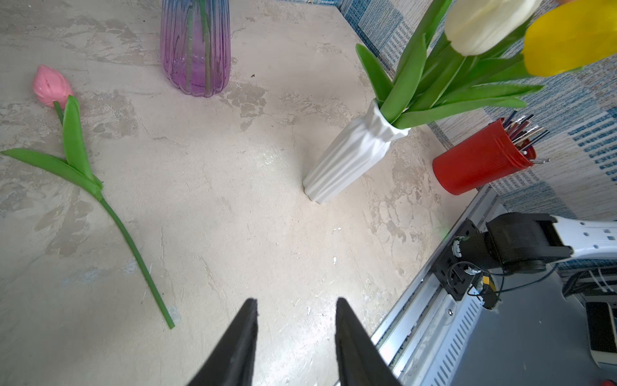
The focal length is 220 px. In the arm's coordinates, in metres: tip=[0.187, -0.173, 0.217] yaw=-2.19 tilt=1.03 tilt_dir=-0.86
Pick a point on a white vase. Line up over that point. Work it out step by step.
White vase: pixel (361, 145)
Spot straight below the gripper: (236, 315)
Gap right in the picture ≈ 0.101 m
Gap up in the picture ≈ 0.162 m
Picture right, in the arm's axes = (cos(yaw), sin(yaw)) = (cos(-2.19), sin(-2.19)) = (-0.580, -0.814)
Picture up, in the arm's axes = (-sin(yaw), cos(yaw)) = (0.814, -0.580)
Move = gap right * picture right + gap up * picture up = 0.101 * (-0.580, -0.814) + 0.162 * (0.814, -0.580) = (0.073, -0.176) m
Goal = tip + move = (0.187, -0.173) + (0.073, -0.176) = (0.260, -0.349) m
Distance to move = sqrt(0.073^2 + (-0.176)^2) = 0.191 m
Lined up before moving (within 0.02 m)? 0.191 >= 0.02, so no
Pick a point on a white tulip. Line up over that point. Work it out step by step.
White tulip: pixel (480, 22)
Spot straight below the gripper: (236, 315)
Gap right in the picture ≈ 0.083 m
Gap up in the picture ≈ 0.137 m
Picture right, in the arm's axes = (cos(yaw), sin(yaw)) = (cos(-2.19), sin(-2.19)) = (-0.580, -0.814)
Picture up, in the arm's axes = (-sin(yaw), cos(yaw)) = (0.814, -0.580)
Move = gap right * picture right + gap up * picture up = 0.083 * (-0.580, -0.814) + 0.137 * (0.814, -0.580) = (0.063, -0.147) m
Goal = tip + move = (0.187, -0.173) + (0.063, -0.147) = (0.250, -0.320) m
Distance to move = sqrt(0.063^2 + (-0.147)^2) = 0.160 m
Lined up before moving (within 0.02 m)? 0.160 >= 0.02, so no
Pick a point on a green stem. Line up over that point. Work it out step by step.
Green stem: pixel (56, 103)
Spot straight below the gripper: (236, 315)
Gap right in the picture ≈ -0.248 m
Gap up in the picture ≈ 0.212 m
Picture right, in the arm's axes = (cos(yaw), sin(yaw)) = (cos(-2.19), sin(-2.19)) = (-0.580, -0.814)
Picture up, in the arm's axes = (-sin(yaw), cos(yaw)) = (0.814, -0.580)
Move = gap right * picture right + gap up * picture up = -0.248 * (-0.580, -0.814) + 0.212 * (0.814, -0.580) = (0.316, 0.079) m
Goal = tip + move = (0.187, -0.173) + (0.316, 0.079) = (0.503, -0.094) m
Distance to move = sqrt(0.316^2 + 0.079^2) = 0.326 m
Lined up before moving (within 0.02 m)? 0.326 >= 0.02, so no
